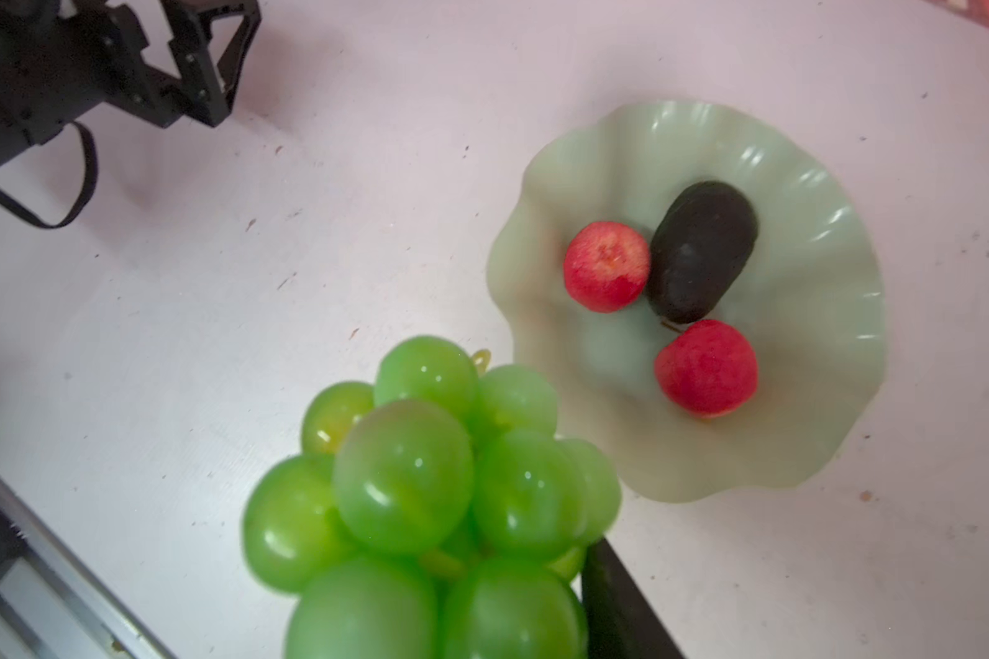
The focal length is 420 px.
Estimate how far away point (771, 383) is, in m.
0.261
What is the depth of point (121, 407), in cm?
29.7
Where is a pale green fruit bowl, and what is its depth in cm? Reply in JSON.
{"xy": [614, 171], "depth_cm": 28.3}
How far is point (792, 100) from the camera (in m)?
0.332
